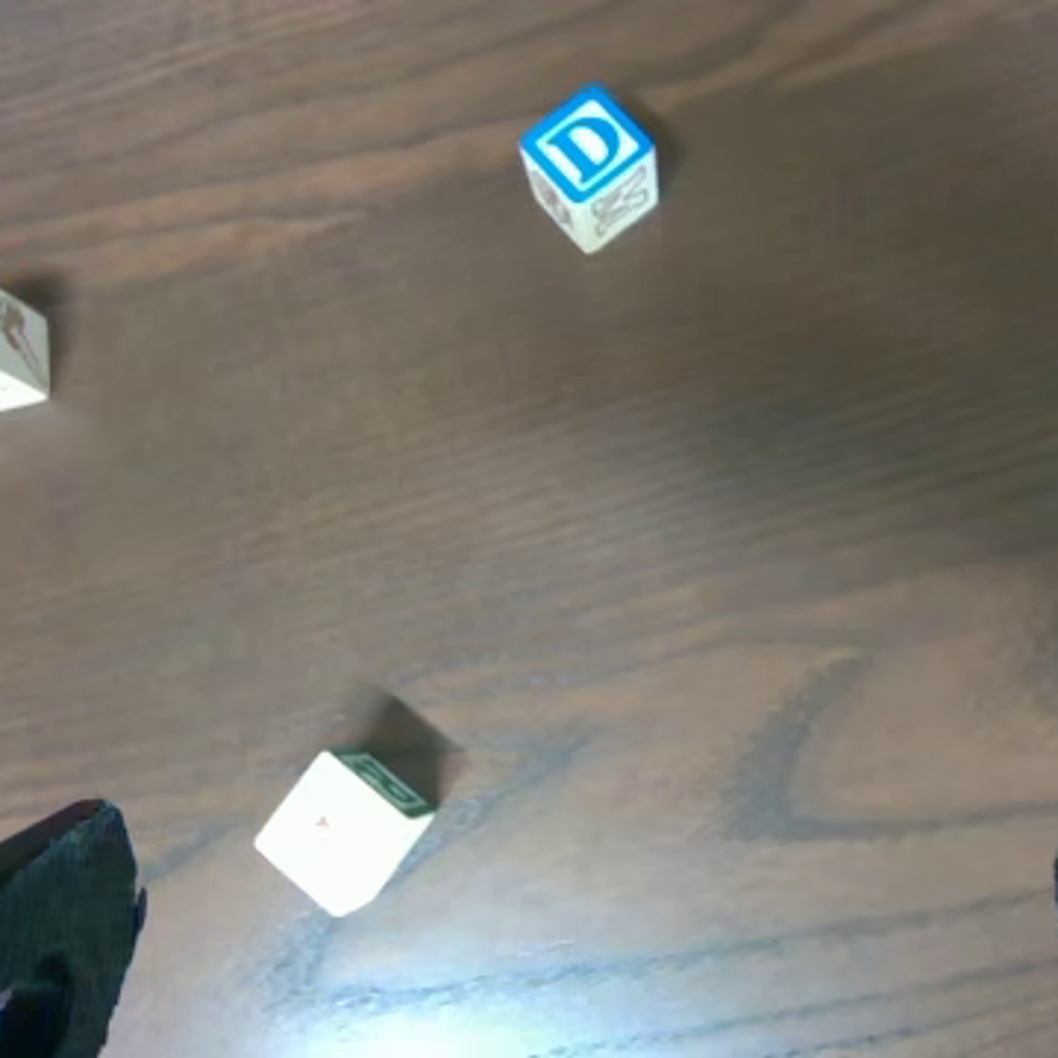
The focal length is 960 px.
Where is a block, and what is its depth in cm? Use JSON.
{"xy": [586, 148], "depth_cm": 27.6}
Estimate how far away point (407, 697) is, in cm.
27.9
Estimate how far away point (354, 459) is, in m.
0.297
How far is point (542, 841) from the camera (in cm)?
26.7
